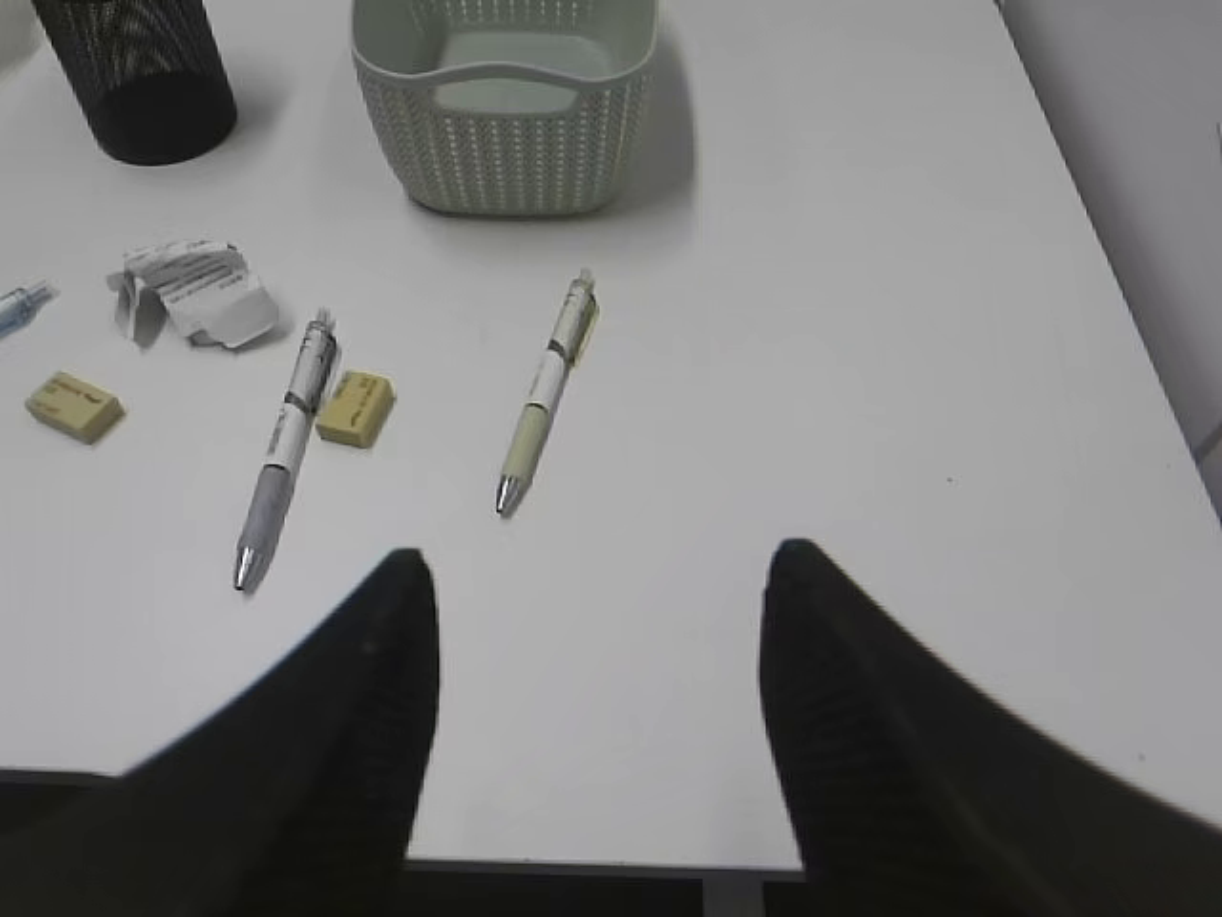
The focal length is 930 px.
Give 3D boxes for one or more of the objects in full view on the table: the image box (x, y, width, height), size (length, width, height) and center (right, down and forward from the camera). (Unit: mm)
- crumpled white paper: [107, 241, 172, 109]; [78, 28, 39]; [-194, -72, 425] mm

